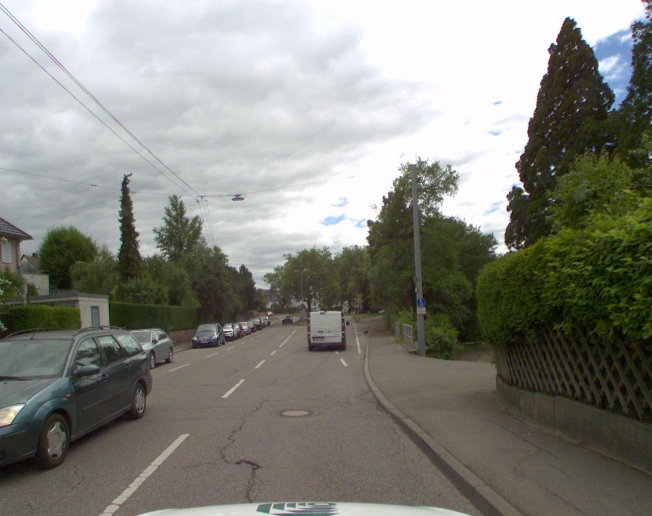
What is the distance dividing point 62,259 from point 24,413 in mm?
42990

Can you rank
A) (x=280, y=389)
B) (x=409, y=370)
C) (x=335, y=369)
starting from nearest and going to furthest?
(x=280, y=389)
(x=409, y=370)
(x=335, y=369)

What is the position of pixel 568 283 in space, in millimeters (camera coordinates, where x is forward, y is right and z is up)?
(5062, 2390, -275)

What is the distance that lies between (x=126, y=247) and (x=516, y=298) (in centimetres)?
3207

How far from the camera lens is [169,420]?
6730 mm

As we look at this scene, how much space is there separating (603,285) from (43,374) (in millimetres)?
5890

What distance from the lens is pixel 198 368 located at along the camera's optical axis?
49.1ft

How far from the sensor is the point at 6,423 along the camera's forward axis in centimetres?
459

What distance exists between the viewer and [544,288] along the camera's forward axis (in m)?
5.48

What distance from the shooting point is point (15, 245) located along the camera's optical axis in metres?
33.4

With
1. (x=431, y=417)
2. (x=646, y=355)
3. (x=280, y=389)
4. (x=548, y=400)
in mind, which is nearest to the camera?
(x=646, y=355)

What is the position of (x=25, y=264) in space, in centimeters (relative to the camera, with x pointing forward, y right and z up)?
(3542, -2284, -45)

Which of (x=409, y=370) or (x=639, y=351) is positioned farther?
(x=409, y=370)

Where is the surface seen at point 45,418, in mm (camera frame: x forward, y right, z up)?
(4836, -3010, -1686)

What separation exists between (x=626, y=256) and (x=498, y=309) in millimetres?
2707

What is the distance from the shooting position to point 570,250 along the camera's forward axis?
4963 mm

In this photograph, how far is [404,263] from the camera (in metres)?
37.4

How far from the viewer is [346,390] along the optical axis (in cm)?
1003

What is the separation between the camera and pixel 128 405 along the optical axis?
7.50 meters

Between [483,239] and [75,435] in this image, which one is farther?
[483,239]

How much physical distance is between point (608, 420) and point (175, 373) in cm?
1177

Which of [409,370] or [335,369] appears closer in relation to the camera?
[409,370]

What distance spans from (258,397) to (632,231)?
6587 mm
